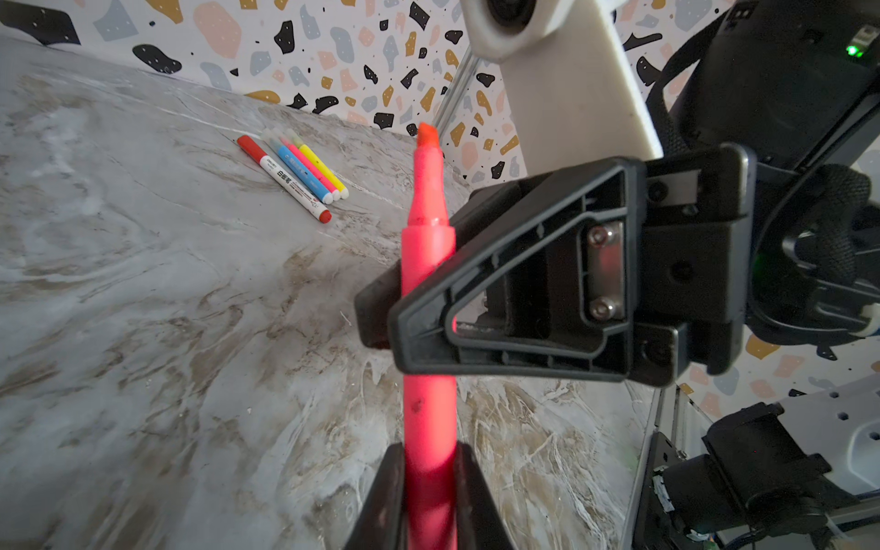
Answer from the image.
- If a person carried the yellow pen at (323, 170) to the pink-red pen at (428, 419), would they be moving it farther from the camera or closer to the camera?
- closer
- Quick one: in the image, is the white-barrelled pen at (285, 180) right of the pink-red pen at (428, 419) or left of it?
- left
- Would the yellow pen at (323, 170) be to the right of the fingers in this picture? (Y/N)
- N
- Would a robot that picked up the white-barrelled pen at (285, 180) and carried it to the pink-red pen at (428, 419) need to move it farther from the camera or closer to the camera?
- closer
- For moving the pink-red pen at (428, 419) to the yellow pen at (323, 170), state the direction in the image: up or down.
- up
